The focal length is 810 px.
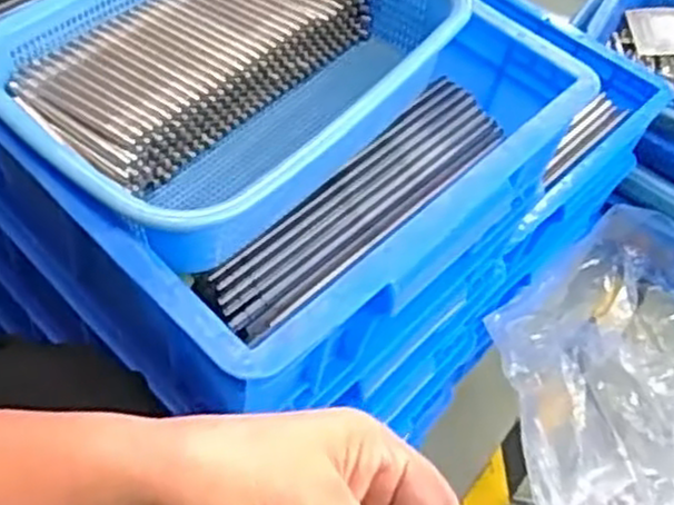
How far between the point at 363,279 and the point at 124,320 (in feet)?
0.527

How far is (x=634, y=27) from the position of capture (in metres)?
0.999

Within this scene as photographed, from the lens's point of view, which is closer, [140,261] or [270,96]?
[140,261]

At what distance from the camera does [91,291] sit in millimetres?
486

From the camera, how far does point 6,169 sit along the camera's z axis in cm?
50.9

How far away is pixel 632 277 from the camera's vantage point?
3.302 ft

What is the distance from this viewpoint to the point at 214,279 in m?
0.452

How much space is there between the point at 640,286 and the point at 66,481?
2.811 ft

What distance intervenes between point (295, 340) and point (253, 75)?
0.211 metres

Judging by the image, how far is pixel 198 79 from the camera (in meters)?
0.482

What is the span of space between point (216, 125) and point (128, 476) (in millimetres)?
263

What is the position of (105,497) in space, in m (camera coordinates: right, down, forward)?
(-0.081, 0.084, 0.294)

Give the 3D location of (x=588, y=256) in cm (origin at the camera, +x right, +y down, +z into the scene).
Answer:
(29.6, 0.1, 98.7)

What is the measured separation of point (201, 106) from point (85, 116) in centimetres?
7.1

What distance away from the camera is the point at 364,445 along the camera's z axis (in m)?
0.310

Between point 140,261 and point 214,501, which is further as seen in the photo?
point 140,261

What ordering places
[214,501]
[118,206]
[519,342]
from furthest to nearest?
[519,342] → [118,206] → [214,501]

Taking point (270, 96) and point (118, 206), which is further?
point (270, 96)

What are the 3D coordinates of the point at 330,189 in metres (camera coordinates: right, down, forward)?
(-0.004, -0.039, 0.497)

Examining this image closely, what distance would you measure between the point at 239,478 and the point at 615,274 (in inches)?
29.69

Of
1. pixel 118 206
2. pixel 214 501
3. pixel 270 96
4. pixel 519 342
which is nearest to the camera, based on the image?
pixel 214 501

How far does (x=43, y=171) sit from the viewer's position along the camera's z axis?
403 millimetres

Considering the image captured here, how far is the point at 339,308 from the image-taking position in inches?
15.32
